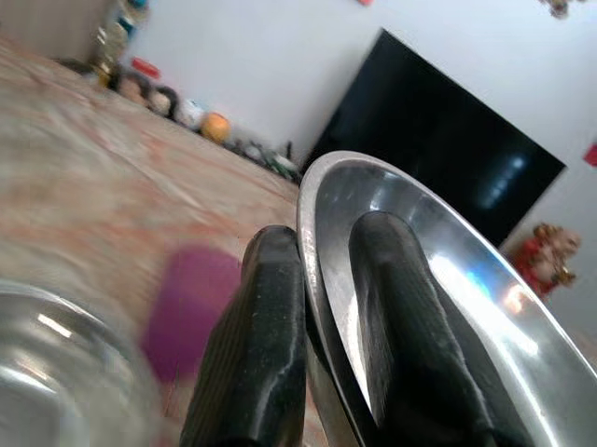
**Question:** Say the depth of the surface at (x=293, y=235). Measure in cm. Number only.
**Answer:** 9.8

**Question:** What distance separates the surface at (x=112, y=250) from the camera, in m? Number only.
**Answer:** 0.360

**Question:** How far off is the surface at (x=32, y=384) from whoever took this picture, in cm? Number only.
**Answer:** 20.3

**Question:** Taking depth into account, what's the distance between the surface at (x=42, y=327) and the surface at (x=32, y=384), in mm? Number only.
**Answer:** 30

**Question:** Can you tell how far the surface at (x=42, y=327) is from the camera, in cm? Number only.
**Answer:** 21.1

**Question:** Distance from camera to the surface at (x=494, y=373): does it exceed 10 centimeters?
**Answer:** no

